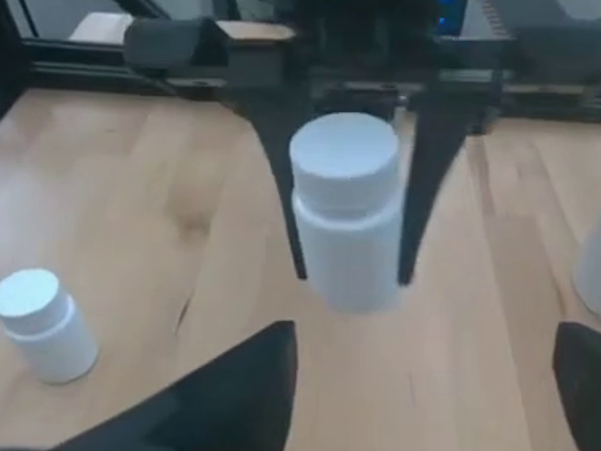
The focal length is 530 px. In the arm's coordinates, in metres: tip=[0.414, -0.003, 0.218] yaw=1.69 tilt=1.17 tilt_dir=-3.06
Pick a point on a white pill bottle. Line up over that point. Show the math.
White pill bottle: at (346, 207)
Where the gripper would land: below the picture
Error right in the picture ≈ -0.017 m
Error up in the picture ≈ 0.074 m
Picture right, in the arm's axes = (cos(yaw), sin(yaw)) = (cos(1.69), sin(1.69)) = (-0.119, 0.993)
Picture up, in the arm's axes = (-sin(yaw), cos(yaw)) = (-0.993, -0.119)
Move = error right × picture right + error up × picture up = -0.017 × (-0.119, 0.993) + 0.074 × (-0.993, -0.119) = (-0.071, -0.026) m
Target = tip + move = (0.414, -0.003) + (-0.071, -0.026) = (0.343, -0.029) m
Length of the move = √((-0.071)² + (-0.026)²) = 0.076 m
Lined up to begin with (within 0.02 m)? 0.076 ≥ 0.02, so no
